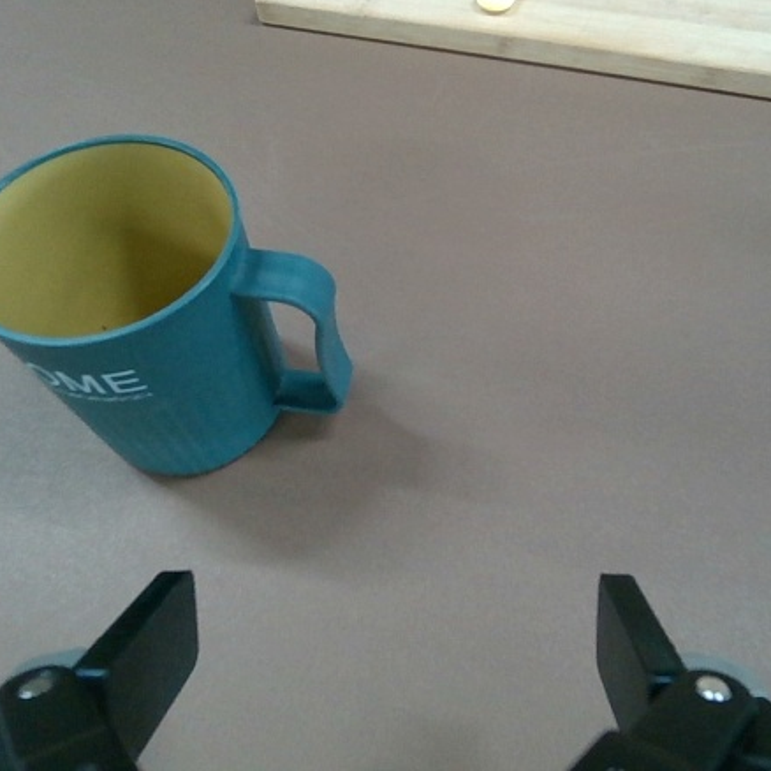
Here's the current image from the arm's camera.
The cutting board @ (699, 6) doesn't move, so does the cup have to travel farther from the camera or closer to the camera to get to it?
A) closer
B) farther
B) farther
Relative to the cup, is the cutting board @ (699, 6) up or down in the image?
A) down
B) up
B) up
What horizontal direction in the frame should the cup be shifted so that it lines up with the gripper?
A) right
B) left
A) right
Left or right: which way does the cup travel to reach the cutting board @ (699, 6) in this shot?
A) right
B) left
A) right
